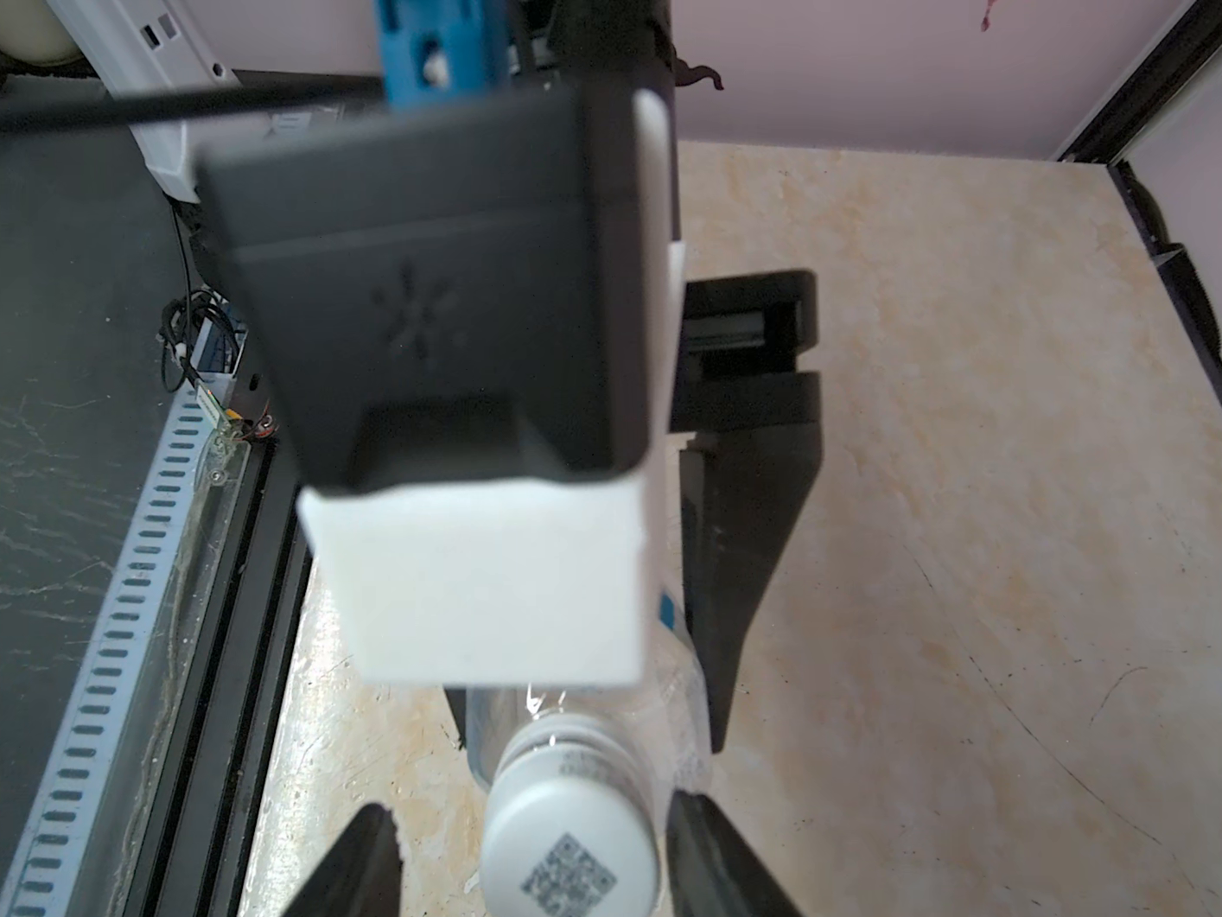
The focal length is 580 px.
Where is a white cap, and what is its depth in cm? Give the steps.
Pixel: (568, 848)
Edges: (481, 840), (655, 840)
Size in the image = 655 − 481 = 174 px
Physical size ≈ 2.8 cm
Distance from the camera = focal length × physical size / size in the image = 580 × 2.8 / 174 = 9.3 cm
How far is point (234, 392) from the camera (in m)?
0.447
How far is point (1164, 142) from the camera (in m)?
0.569
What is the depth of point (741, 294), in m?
0.110
